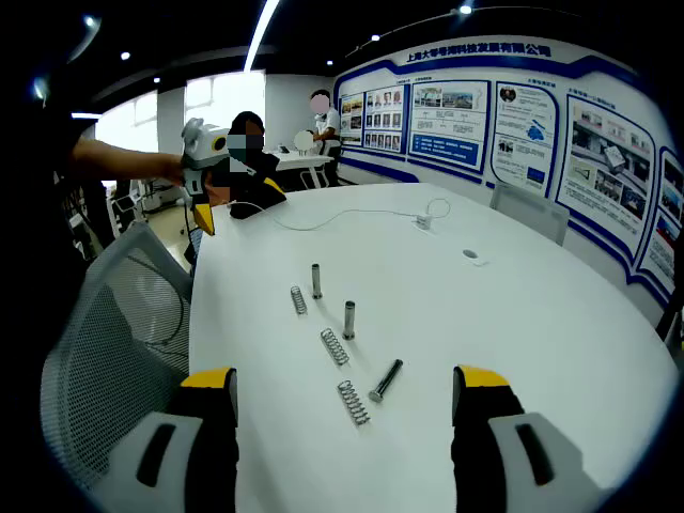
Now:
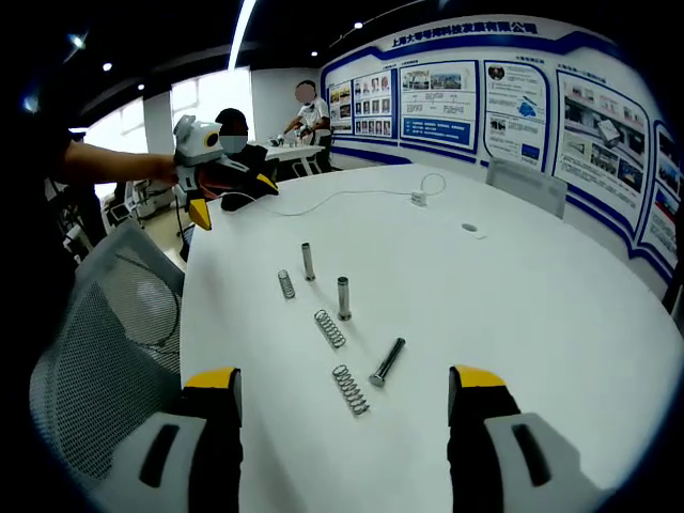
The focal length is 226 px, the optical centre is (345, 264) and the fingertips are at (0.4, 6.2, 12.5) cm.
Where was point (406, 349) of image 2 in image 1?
[403, 370]
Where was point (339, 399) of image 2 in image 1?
[342, 411]
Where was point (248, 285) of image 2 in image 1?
[256, 298]
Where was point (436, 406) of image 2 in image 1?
[431, 421]
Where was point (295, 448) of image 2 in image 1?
[296, 454]
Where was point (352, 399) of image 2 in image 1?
[355, 411]
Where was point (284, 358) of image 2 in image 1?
[291, 370]
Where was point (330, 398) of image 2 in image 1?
[333, 410]
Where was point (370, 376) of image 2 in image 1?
[369, 392]
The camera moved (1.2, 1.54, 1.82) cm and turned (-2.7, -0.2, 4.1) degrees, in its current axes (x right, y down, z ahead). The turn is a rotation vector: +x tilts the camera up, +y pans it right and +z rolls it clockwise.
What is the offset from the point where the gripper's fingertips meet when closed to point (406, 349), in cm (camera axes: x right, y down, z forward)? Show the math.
Match in image 1: (403, 370)
Lens distortion: small
With the camera's turn undone = (403, 370) rotated by (2.7, 0.2, -4.1) degrees = (410, 353)
Shift in x = 410 − 406 = 4 px, too small to triangulate
Depth by eye ≈ 22.7 cm
Right of the camera ≈ 6.6 cm
Down from the camera ≈ 9.2 cm
Offset = (right, down, depth) − fingertips = (6.6, 9.2, 22.7) − (0.4, 6.2, 12.5) = (6.2, 3.0, 10.2) cm
If I closed now, would that point be between the fingertips? no
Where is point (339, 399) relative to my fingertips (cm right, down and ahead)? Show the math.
Match in image 1: (342, 411)
Lens distortion: too large to triangulate
Depth by eye ≈ 18.4 cm
Right of the camera ≈ -0.6 cm
Down from the camera ≈ 12.5 cm
Offset = (right, down, depth) − fingertips = (-0.6, 12.5, 18.4) − (0.4, 6.2, 12.5) = (-1.0, 6.3, 5.9) cm
If I closed now, would that point be between the fingertips? no
